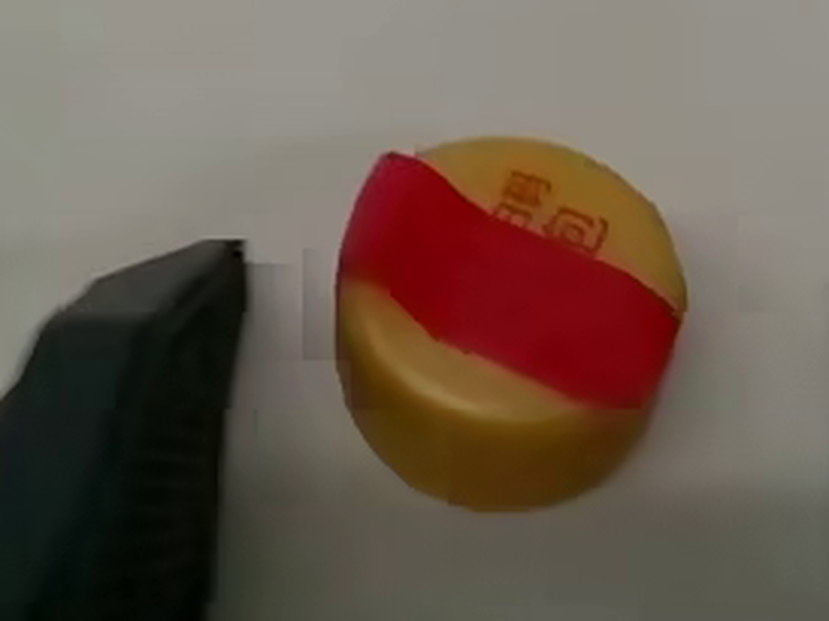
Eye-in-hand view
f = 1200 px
What is the position of the red strip in cm, measured from the camera along the axes x right, y up, z backward?
(0.6, -1.0, -9.0)
